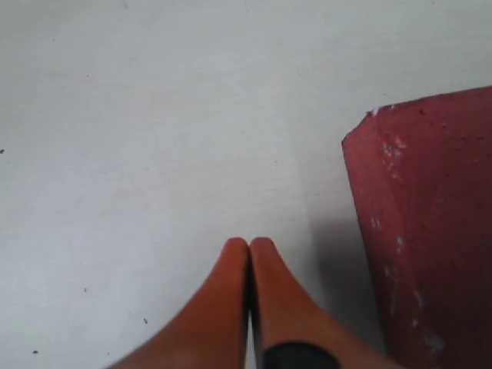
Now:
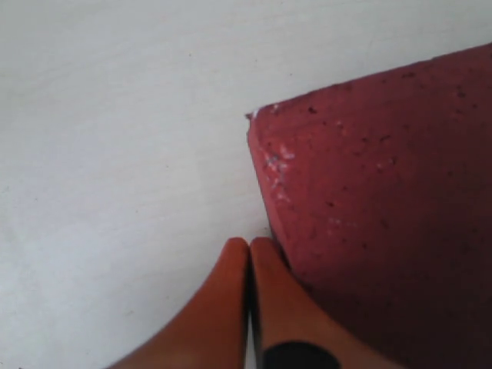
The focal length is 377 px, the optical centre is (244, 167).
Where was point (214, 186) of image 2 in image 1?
[311, 182]
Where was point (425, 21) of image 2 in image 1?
out of view
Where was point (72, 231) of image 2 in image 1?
[191, 208]
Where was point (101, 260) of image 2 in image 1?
[213, 235]
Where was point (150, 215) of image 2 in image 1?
[256, 202]
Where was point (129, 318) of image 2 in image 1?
hidden
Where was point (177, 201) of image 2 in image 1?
[279, 192]
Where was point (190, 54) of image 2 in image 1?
[296, 73]
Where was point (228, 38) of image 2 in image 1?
[329, 62]
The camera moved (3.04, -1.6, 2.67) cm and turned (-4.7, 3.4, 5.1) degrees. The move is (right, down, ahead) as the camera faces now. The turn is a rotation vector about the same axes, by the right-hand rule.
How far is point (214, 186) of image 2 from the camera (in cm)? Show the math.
Same point in image 1: (311, 182)
Lens distortion: small
Corrected for the turn = (311, 182) rotated by (4.7, -3.4, -5.1) degrees = (288, 146)
Parallax in x = 288 - 214 = 74 px
Pixels from centre = 288 - 244 = 44 px
Depth = (focal length * move right - pixels from centre * move ahead) / parallax = (377 * 3.04 - 44 * 2.67) / 74 = (1146.08 - 117.48) / 74 = 1028.6 / 74 = 13.9 cm
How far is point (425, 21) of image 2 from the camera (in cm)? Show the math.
Same point in image 1: out of view, so can't triangulate
Depth: about 15.3 cm
